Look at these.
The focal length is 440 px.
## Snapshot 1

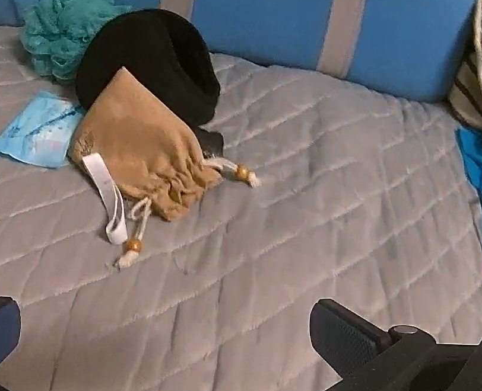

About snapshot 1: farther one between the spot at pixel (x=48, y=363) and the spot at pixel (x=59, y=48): The spot at pixel (x=59, y=48).
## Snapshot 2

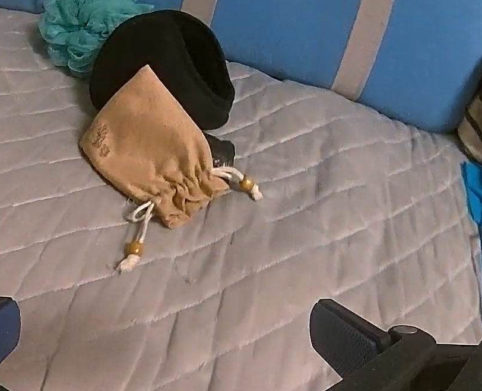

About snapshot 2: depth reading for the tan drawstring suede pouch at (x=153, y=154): 36.4 cm.
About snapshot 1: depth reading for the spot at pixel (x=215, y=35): 56.0 cm.
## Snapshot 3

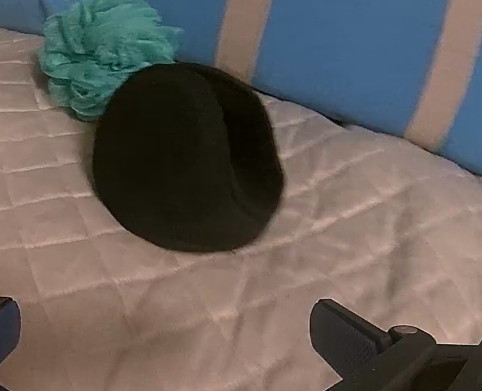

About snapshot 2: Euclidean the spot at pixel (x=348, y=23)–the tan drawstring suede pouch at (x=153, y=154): 33.0 cm.
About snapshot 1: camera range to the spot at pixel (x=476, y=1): 51.3 cm.
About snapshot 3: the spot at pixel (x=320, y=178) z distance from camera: 37.7 cm.
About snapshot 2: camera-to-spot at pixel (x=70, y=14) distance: 44.2 cm.
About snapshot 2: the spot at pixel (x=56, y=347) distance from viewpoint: 24.1 cm.
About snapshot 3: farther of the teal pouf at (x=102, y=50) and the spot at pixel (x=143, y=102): The teal pouf at (x=102, y=50).
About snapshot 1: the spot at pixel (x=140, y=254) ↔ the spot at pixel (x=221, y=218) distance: 7.5 cm.
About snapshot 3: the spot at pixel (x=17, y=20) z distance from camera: 48.1 cm.
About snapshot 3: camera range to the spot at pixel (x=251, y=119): 30.8 cm.
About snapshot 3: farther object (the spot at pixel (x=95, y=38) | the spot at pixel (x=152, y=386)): The spot at pixel (x=95, y=38).
